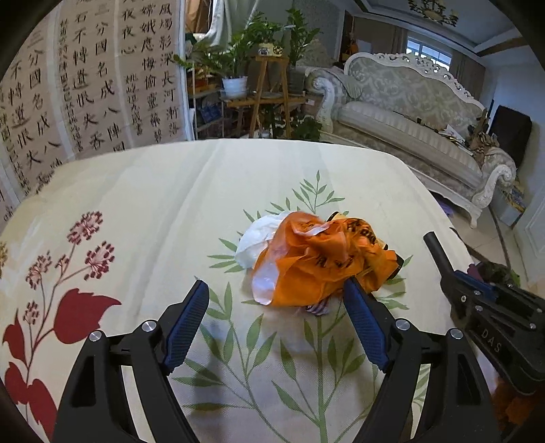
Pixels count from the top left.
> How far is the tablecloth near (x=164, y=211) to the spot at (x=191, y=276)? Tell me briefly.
approx 8.5 centimetres
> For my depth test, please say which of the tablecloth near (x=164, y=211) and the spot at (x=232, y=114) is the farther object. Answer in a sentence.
It's the spot at (x=232, y=114).
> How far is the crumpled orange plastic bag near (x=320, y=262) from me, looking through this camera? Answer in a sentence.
The crumpled orange plastic bag near (x=320, y=262) sits about 10.8 centimetres away.
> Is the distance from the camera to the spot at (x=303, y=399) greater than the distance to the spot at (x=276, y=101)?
No
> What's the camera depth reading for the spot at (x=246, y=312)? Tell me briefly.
About 12.7 centimetres.
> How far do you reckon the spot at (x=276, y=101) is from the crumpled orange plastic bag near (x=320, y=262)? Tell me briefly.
About 128.2 centimetres, straight-line.
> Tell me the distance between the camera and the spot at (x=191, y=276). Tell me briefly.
Approximately 14.2 centimetres.
